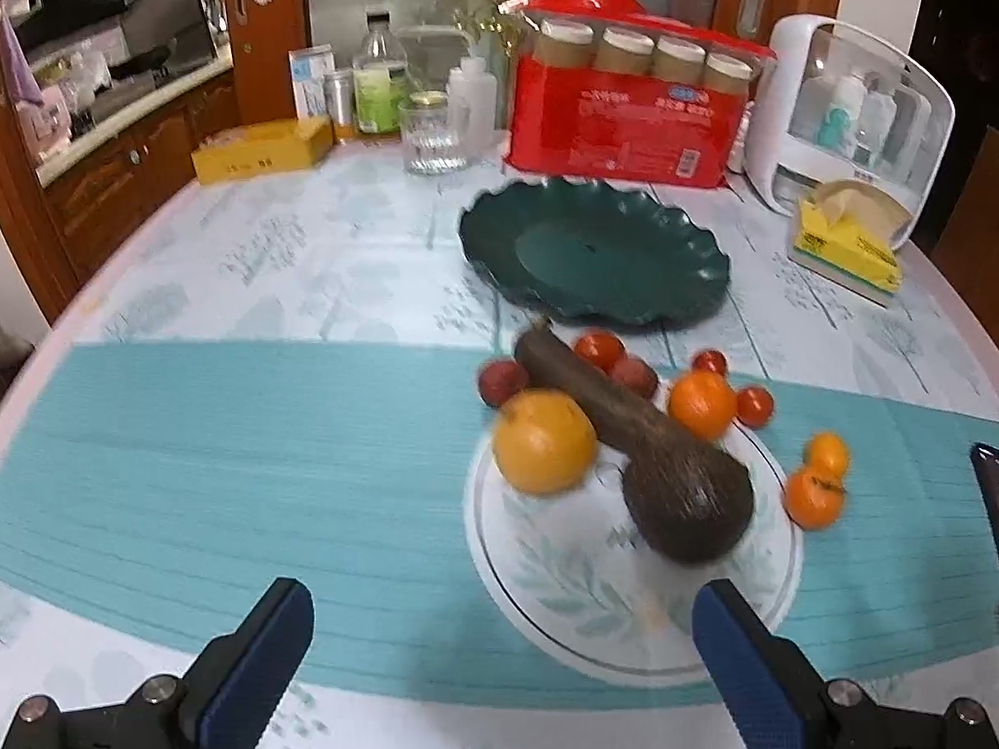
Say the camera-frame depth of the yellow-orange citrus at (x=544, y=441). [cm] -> about 24.6 cm
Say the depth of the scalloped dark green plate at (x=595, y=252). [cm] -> about 41.9 cm
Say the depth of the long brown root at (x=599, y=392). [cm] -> about 28.2 cm
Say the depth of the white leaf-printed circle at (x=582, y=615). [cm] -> about 23.6 cm
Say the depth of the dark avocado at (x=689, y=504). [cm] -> about 22.2 cm
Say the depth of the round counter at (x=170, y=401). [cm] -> about 30.6 cm
